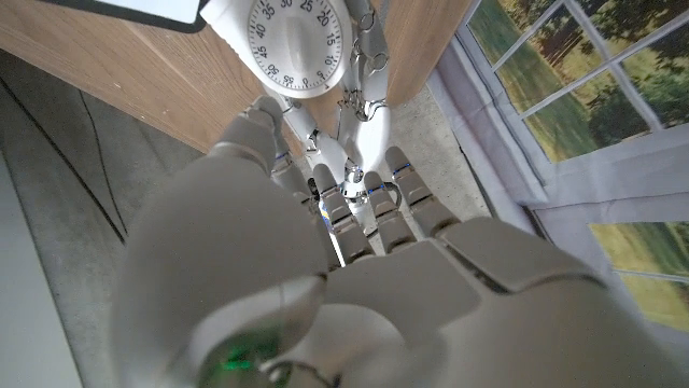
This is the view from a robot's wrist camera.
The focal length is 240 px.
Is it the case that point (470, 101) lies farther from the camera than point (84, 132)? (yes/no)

No.

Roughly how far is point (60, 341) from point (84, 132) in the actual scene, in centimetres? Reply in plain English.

Straight line: 77.4 cm.

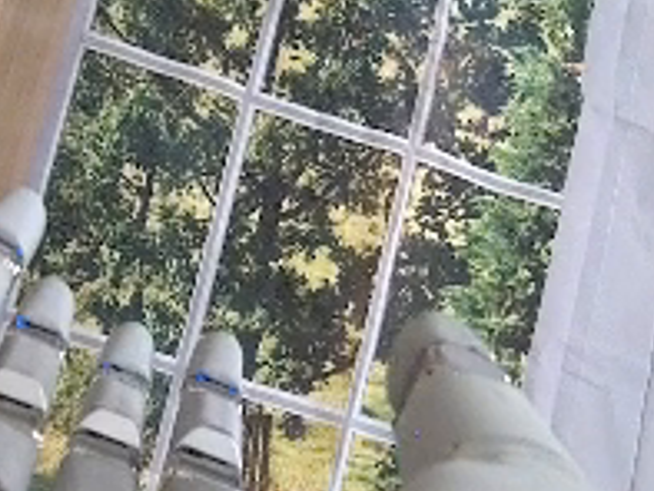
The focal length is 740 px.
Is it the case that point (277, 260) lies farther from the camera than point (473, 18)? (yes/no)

No.

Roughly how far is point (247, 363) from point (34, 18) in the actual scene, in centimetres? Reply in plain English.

Straight line: 25.6 cm.

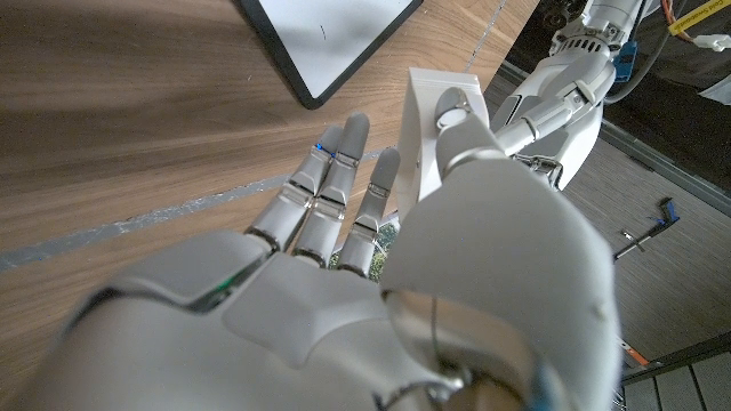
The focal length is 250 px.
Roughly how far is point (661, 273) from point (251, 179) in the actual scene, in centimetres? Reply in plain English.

Straight line: 259.1 cm.

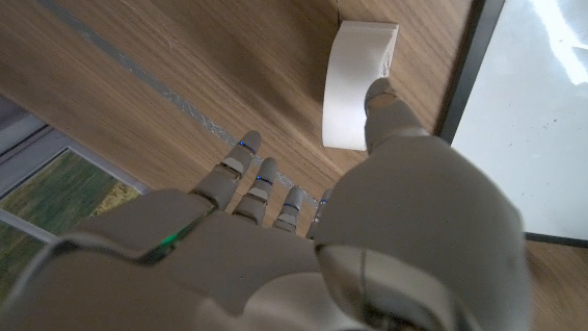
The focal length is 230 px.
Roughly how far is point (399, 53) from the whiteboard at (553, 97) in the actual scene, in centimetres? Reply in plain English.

Straight line: 12.7 cm.

